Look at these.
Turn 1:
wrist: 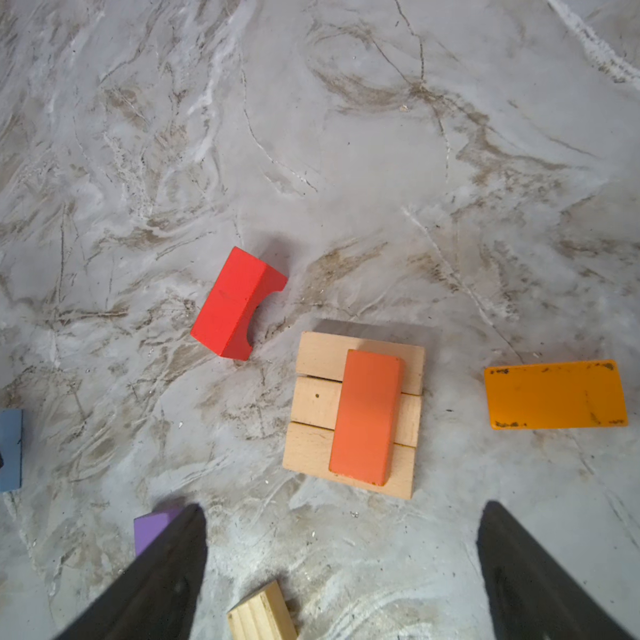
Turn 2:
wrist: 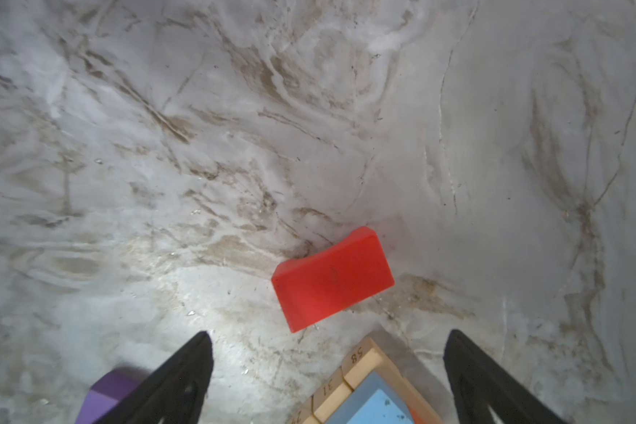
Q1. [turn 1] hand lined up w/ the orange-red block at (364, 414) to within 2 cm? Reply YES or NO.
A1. NO.

